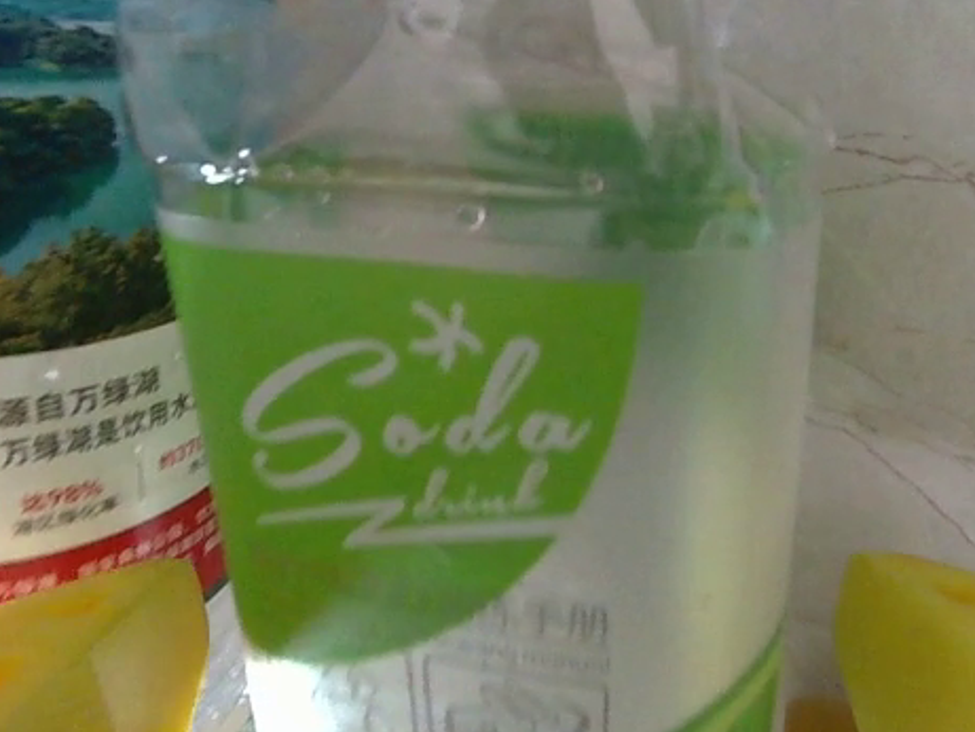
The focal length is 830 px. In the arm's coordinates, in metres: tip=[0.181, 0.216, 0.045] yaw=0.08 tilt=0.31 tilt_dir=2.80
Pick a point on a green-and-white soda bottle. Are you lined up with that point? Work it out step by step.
Green-and-white soda bottle: at (474, 477)
Going straight down, the gripper lands at: (517, 599)
Error right in the picture: about 0.003 m
Error up in the picture: about 0.030 m
Picture right, in the arm's axes = (cos(yaw), sin(yaw)) = (cos(0.08), sin(0.08)) = (0.997, 0.080)
Picture up, in the arm's axes = (-sin(yaw), cos(yaw)) = (-0.080, 0.997)
Move = error right * picture right + error up * picture up = 0.003 * (0.997, 0.080) + 0.030 * (-0.080, 0.997) = (0.001, 0.030) m
Goal = tip + move = (0.181, 0.216) + (0.001, 0.030) = (0.182, 0.246) m
Distance to move = sqrt(0.001^2 + 0.030^2) = 0.030 m
Lined up (within 0.02 m)? 0.030 >= 0.02, so no
